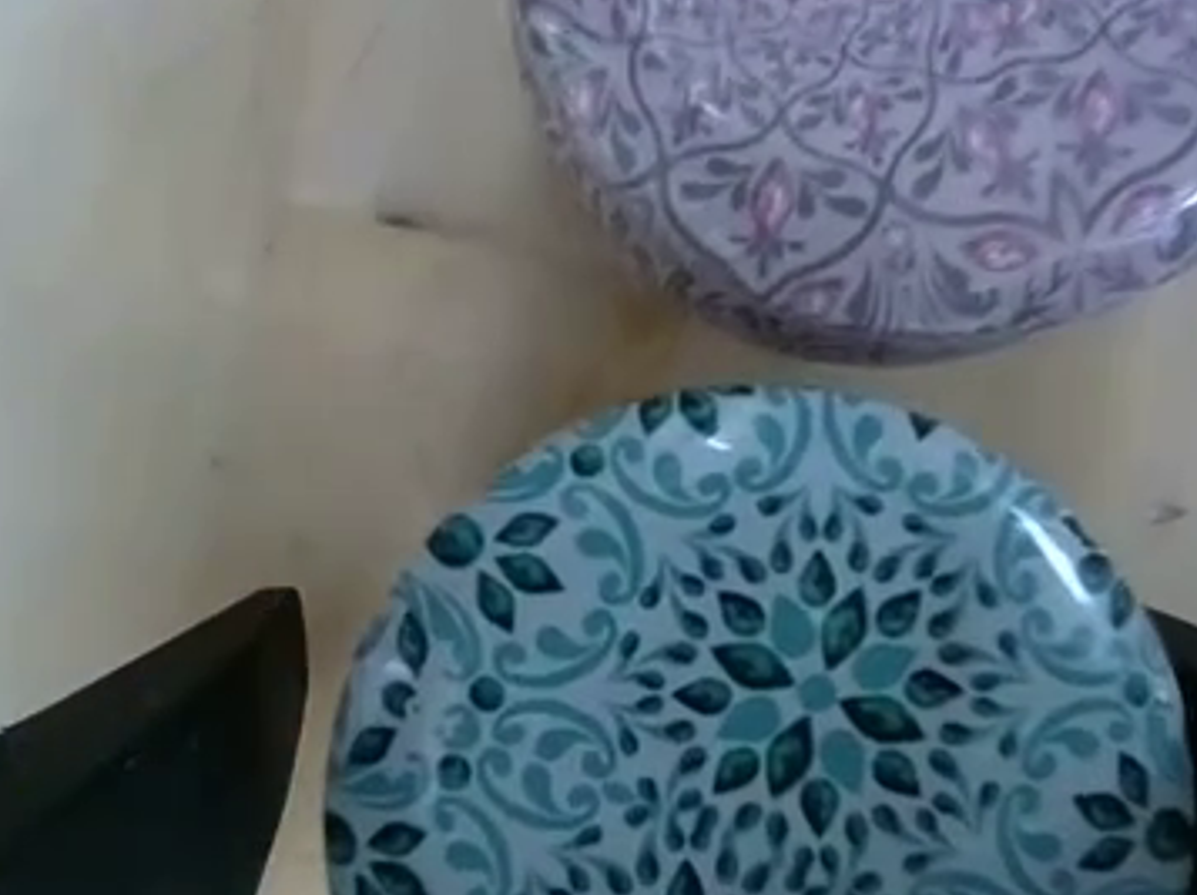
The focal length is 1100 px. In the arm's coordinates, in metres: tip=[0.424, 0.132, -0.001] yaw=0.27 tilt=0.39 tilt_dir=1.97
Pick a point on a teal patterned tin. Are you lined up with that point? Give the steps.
Teal patterned tin: pixel (749, 735)
Where the gripper would land: (704, 646)
Offset right in the image ≈ 0.001 m
Offset up in the image ≈ -0.001 m
Image right, in the arm's axes = (cos(yaw), sin(yaw)) = (cos(0.27), sin(0.27)) = (0.964, 0.267)
Image up, in the arm's axes = (-sin(yaw), cos(yaw)) = (-0.267, 0.964)
Move = offset right * image right + offset up * image up = 0.001 * (0.964, 0.267) + (-0.001) * (-0.267, 0.964) = (0.001, -0.001) m
Target = tip + move = (0.424, 0.132) + (0.001, -0.001) = (0.425, 0.131) m
Length of the move = sqrt(0.001^2 + (-0.001)^2) = 0.001 m
Lined up (within 0.02 m)? 0.001 < 0.02, so yes
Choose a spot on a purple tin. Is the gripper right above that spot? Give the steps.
Purple tin: pixel (953, 82)
Where the gripper would land: (704, 646)
Offset right in the image ≈ 0.015 m
Offset up in the image ≈ 0.043 m
Image right, in the arm's axes = (cos(yaw), sin(yaw)) = (cos(0.27), sin(0.27)) = (0.964, 0.267)
Image up, in the arm's axes = (-sin(yaw), cos(yaw)) = (-0.267, 0.964)
Move = offset right * image right + offset up * image up = 0.015 * (0.964, 0.267) + 0.043 * (-0.267, 0.964) = (0.003, 0.045) m
Target = tip + move = (0.424, 0.132) + (0.003, 0.045) = (0.427, 0.177) m
Length of the move = sqrt(0.003^2 + 0.045^2) = 0.045 m
Lined up (within 0.02 m)? 0.045 >= 0.02, so no
